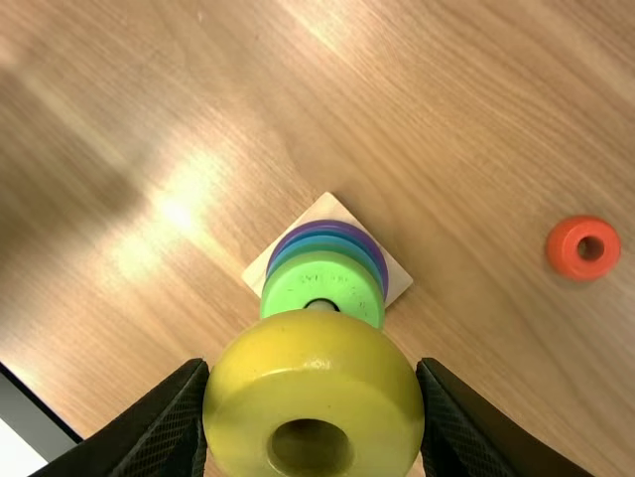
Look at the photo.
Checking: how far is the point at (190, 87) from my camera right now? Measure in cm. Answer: 27.4
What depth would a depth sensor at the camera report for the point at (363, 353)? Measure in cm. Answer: 7.6
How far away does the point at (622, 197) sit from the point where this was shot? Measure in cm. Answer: 26.3
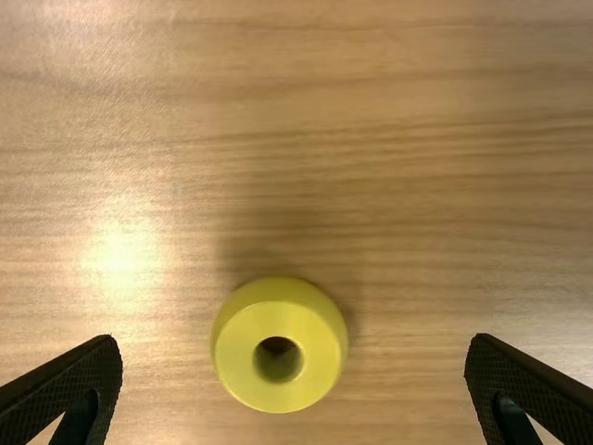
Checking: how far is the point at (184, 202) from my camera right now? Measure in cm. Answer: 13.1
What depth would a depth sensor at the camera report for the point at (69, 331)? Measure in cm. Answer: 14.3
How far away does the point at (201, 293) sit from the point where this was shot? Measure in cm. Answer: 13.8
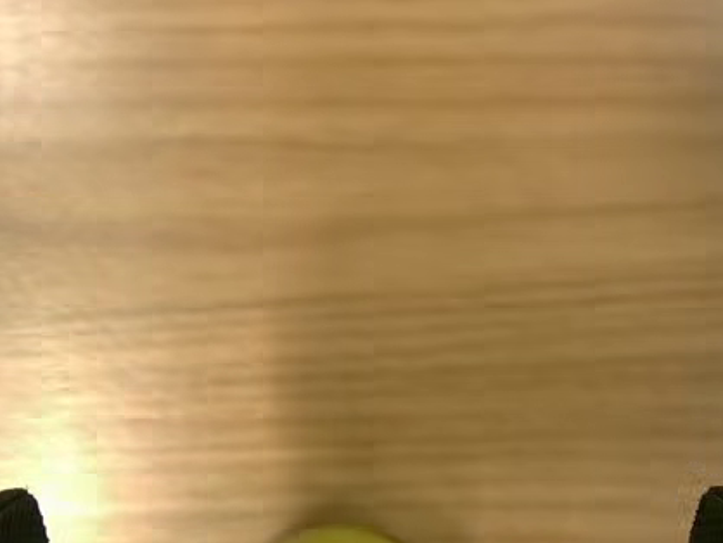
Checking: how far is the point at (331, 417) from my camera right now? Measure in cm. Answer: 15.2
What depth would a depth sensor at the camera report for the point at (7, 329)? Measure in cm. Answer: 15.4
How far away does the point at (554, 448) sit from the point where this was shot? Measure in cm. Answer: 15.2
